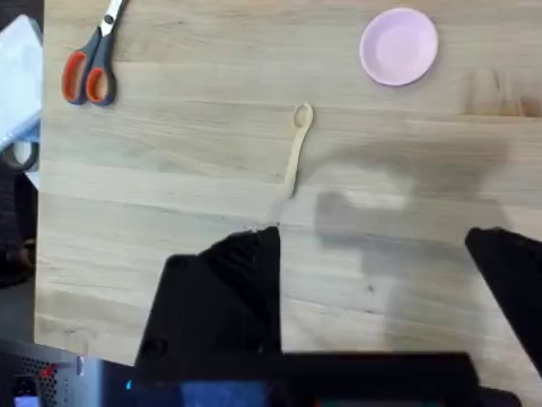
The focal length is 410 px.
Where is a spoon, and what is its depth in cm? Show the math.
Location: (303, 118)
Opposite edges: (292, 195), (305, 102)
Apparent size = √((305 - 292)² + (195 - 102)²) = 94 px
Actual size ≈ 10.7 cm
Depth = focal length × actual size / apparent size = 410 × 10.7 / 94 = 46.7 cm
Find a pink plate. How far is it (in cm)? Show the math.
Location: (399, 43)
Opposite edges: (360, 46), (437, 46)
Apparent size = 437 - 360 = 77 px
Actual size ≈ 7.7 cm
Depth = focal length × actual size / apparent size = 410 × 7.7 / 77 = 41.0 cm
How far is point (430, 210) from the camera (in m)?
0.44
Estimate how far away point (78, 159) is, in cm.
55.5
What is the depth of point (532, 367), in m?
0.42
